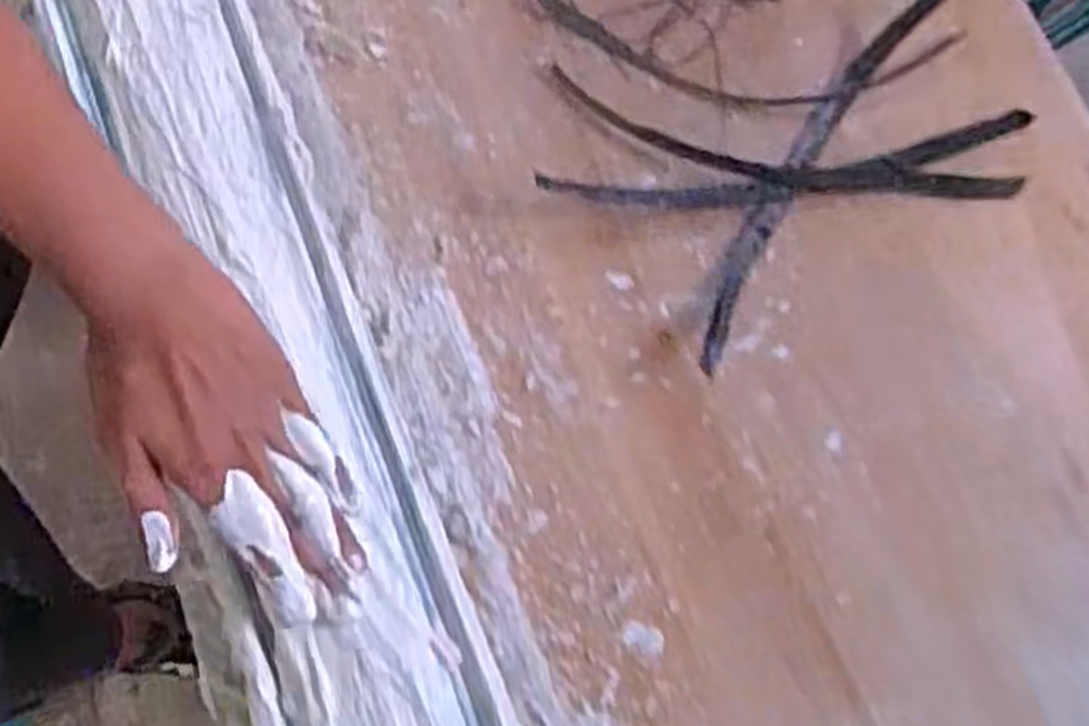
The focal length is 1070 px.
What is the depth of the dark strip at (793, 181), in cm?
63.9
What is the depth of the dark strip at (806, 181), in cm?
62.2
